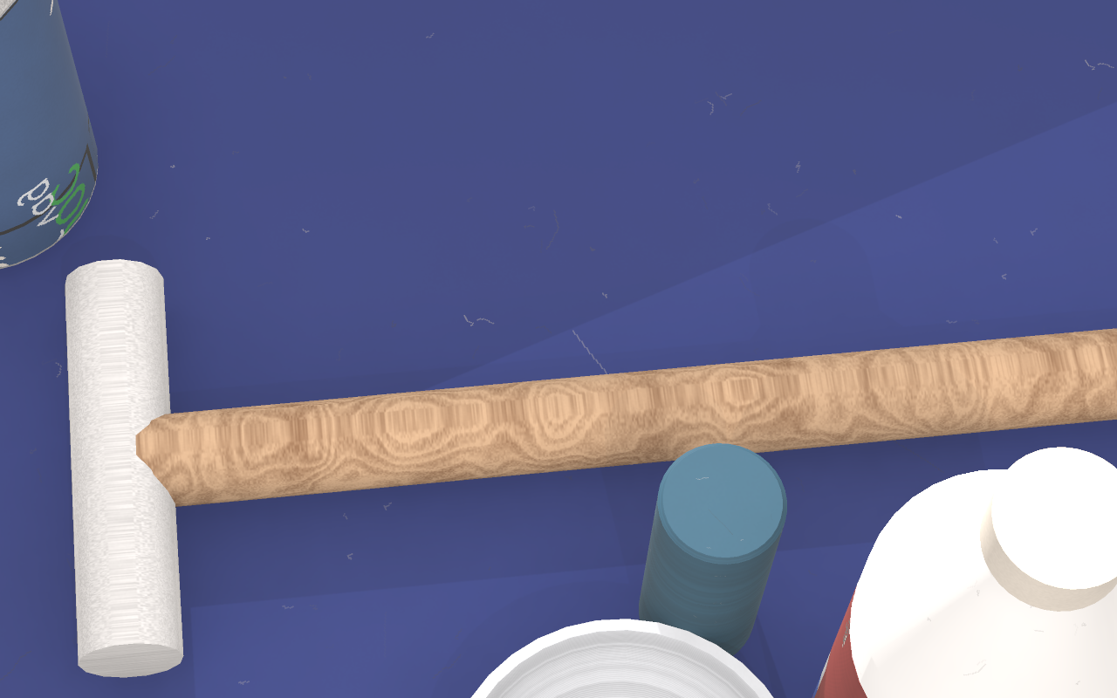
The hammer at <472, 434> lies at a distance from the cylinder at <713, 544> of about 9.6 cm.
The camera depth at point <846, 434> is 69.2 cm.
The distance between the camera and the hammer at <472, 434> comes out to 68.0 cm.
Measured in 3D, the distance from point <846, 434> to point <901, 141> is 10.4 cm.
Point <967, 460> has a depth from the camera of 70.8 cm.
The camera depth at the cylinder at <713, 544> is 60.9 cm.
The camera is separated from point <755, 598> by 64.4 cm.
